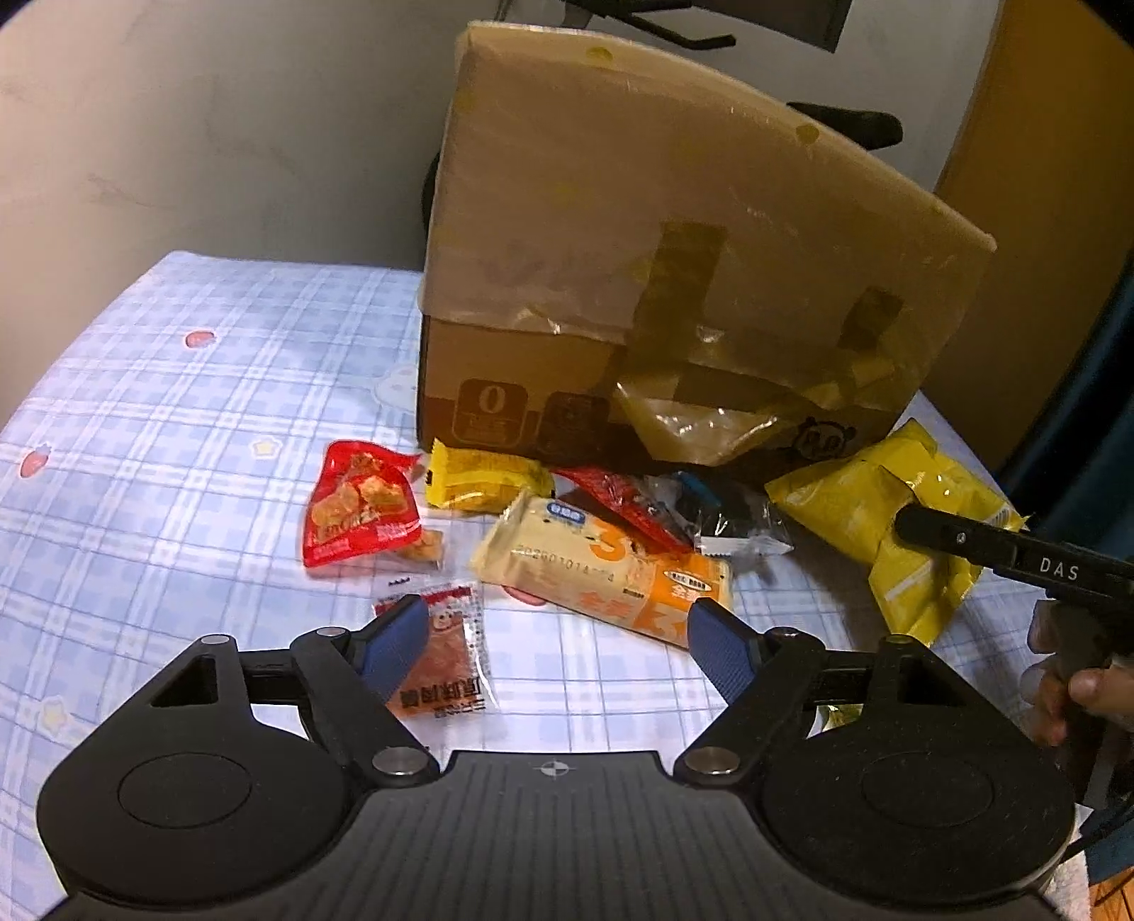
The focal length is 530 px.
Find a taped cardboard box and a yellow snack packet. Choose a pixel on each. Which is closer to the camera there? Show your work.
Taped cardboard box: at (663, 266), depth ~ 21.6 cm
Yellow snack packet: at (466, 481), depth ~ 26.5 cm
Comparison: 21.6 < 26.5
Answer: taped cardboard box
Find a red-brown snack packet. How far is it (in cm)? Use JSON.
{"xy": [360, 509], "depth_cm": 23.0}
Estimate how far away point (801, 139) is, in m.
0.170
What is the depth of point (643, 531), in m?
0.247
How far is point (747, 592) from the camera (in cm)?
27.4
